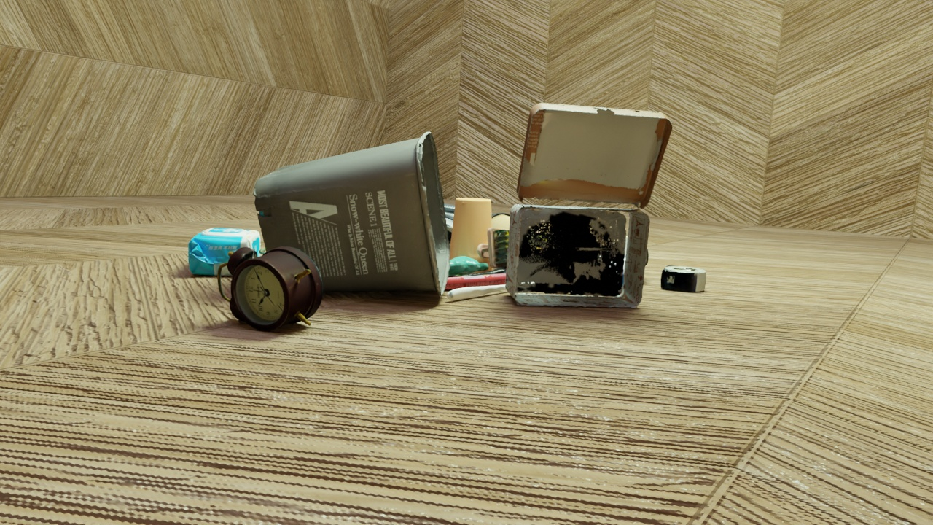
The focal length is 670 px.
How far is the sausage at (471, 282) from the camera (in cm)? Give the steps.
Edges: (446, 284), (505, 277)
Real size ~ 8.6 cm
Size in pixels = sqrt((505 - 446)**2 + (284 - 277)**2) = 59 px
Distance from the camera = focal length * real size / size in pixels = 670 * 8.6 / 59 = 97.7 cm
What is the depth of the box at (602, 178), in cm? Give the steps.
Edges: (602, 107), (567, 306)
Real size ~ 26.2 cm
Size in pixels = sqrt((602 - 567)**2 + (306 - 107)**2) = 202 px
Distance from the camera = focal length * real size / size in pixels = 670 * 26.2 / 202 = 86.9 cm
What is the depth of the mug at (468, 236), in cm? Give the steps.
Edges: (458, 197), (451, 274)
Real size ~ 12.8 cm
Size in pixels = sqrt((458 - 451)**2 + (274 - 197)**2) = 77 px
Distance from the camera = focal length * real size / size in pixels = 670 * 12.8 / 77 = 111.4 cm
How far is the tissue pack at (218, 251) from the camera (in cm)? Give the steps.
Edges: (187, 251), (261, 251)
Real size ~ 11.1 cm
Size in pixels = 261 - 187 = 74 px
Distance from the camera = focal length * real size / size in pixels = 670 * 11.1 / 74 = 100.5 cm
